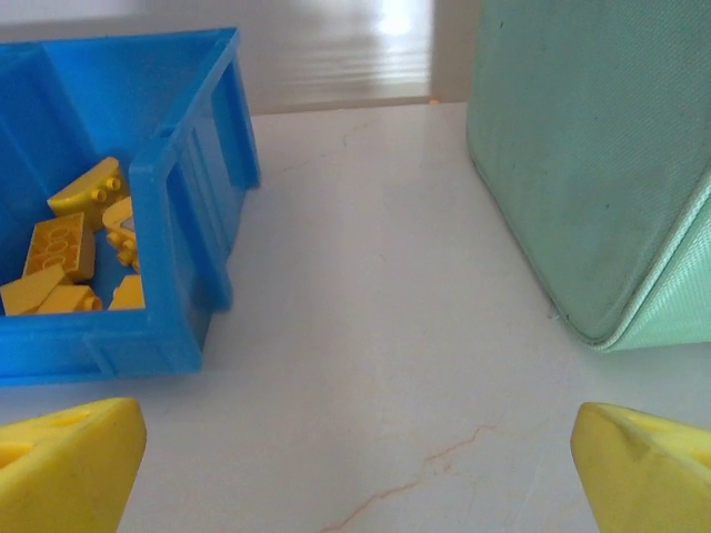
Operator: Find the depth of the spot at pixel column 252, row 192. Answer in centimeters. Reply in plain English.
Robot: Looking through the camera, the spot at pixel column 252, row 192 is about 35.9 cm away.
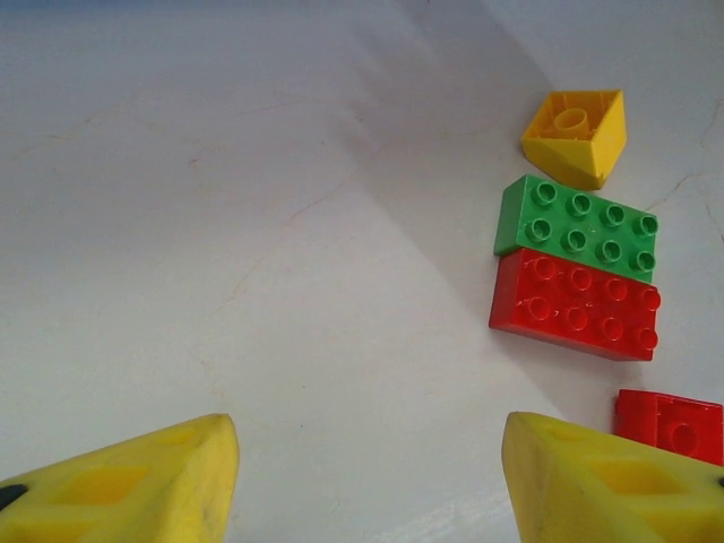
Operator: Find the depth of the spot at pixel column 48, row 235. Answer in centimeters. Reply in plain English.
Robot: Looking through the camera, the spot at pixel column 48, row 235 is about 16.1 cm away.
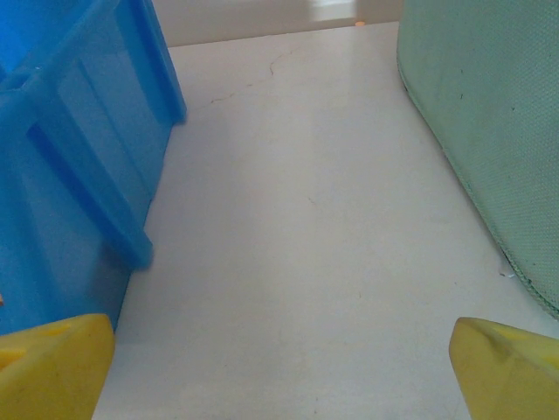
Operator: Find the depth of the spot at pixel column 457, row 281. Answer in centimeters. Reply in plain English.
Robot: Looking through the camera, the spot at pixel column 457, row 281 is about 17.0 cm away.
